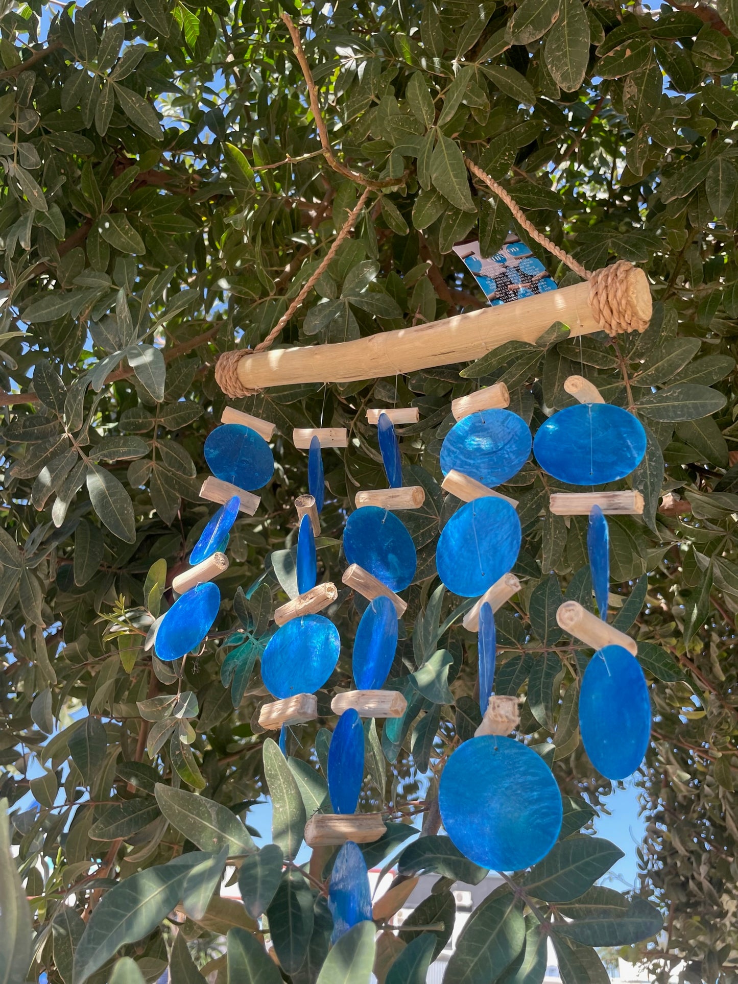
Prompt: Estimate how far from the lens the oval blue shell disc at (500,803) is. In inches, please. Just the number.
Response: 25.2

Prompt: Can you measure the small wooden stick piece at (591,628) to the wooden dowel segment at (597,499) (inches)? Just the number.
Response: 3.1

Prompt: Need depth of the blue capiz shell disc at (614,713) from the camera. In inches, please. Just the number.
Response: 25.1

